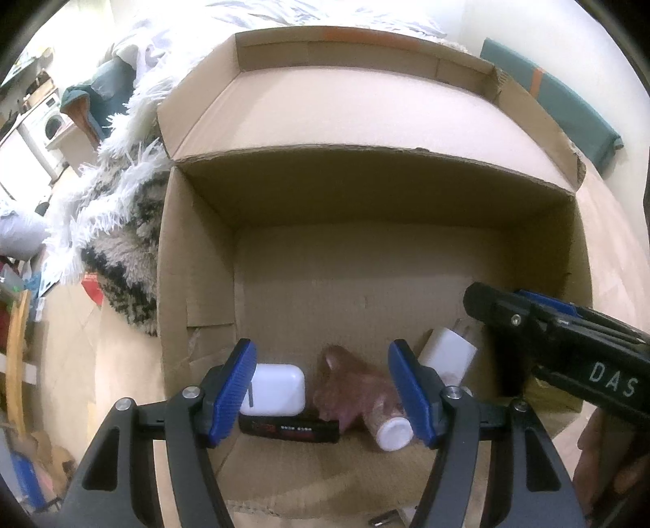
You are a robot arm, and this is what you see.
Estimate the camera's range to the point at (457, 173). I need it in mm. 119mm or so.
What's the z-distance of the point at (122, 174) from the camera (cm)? I'd estimate 16.3cm.
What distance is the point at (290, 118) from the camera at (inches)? Around 4.6in.
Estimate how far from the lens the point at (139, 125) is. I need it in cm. Roughly 14.7cm.
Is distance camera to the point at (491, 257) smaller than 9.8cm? No.
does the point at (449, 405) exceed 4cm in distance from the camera Yes.
